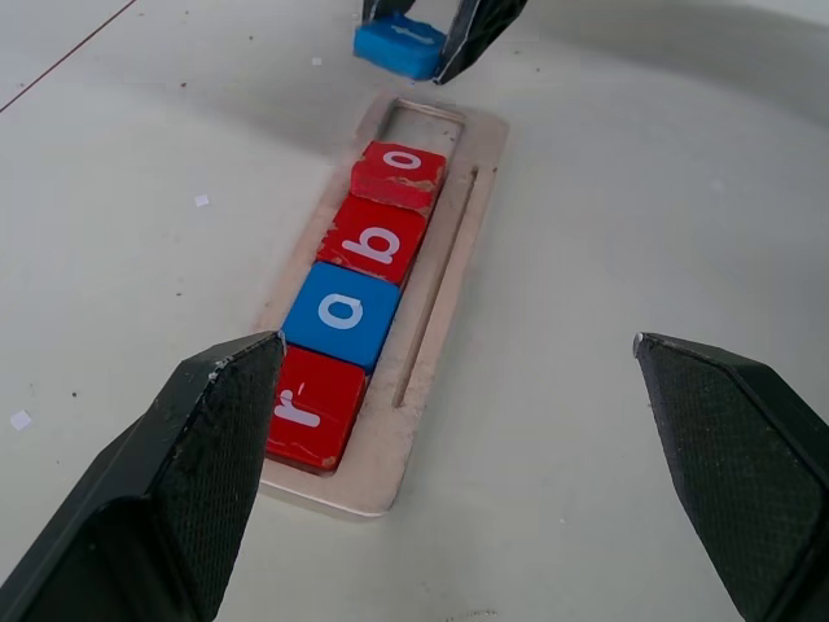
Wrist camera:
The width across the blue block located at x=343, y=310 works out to 3.2 cm.
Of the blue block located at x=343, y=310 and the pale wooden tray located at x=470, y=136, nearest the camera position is the blue block.
